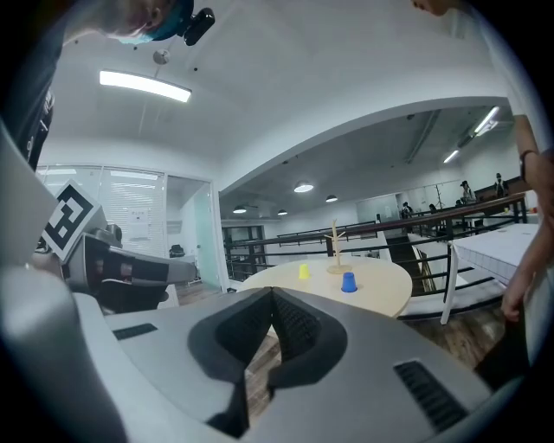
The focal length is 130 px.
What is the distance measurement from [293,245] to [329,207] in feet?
8.895

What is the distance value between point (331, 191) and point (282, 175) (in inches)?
104.64

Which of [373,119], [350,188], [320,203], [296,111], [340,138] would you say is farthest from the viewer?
[320,203]

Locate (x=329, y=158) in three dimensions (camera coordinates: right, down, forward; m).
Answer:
(1.830, -2.129, 3.915)

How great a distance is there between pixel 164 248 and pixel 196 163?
1.743m

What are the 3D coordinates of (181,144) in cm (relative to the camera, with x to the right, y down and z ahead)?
(-187.8, -159.5, 208.7)

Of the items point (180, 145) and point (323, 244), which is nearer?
point (180, 145)

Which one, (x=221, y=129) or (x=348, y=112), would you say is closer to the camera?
(x=348, y=112)

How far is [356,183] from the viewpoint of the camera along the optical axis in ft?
16.794

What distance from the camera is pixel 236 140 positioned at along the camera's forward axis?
2.418m

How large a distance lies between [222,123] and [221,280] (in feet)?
10.640

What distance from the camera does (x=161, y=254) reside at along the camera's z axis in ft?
5.436

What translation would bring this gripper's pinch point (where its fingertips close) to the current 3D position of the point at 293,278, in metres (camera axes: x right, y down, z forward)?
(0.130, 0.311, 0.710)

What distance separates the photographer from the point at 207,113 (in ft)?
6.370

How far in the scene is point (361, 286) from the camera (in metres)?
0.508

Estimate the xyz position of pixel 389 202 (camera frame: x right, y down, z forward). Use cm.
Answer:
(524.8, -94.2, 477.8)

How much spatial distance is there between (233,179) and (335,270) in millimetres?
2312

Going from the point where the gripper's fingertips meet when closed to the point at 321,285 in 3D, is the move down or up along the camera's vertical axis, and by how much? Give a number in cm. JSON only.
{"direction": "down", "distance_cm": 27.7}

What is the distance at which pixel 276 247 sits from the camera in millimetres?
7370

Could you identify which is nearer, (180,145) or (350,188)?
(180,145)

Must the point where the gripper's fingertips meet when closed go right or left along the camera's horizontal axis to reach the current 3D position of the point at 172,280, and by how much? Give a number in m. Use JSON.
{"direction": "left", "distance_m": 0.100}

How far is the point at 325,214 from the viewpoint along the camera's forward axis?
6.209 metres

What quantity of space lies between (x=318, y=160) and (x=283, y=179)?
1539mm

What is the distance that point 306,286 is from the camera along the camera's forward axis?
646 mm

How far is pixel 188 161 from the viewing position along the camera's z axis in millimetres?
2196

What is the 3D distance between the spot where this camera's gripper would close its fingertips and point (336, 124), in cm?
181.0

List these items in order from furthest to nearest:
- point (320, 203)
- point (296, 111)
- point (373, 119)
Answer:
1. point (320, 203)
2. point (296, 111)
3. point (373, 119)
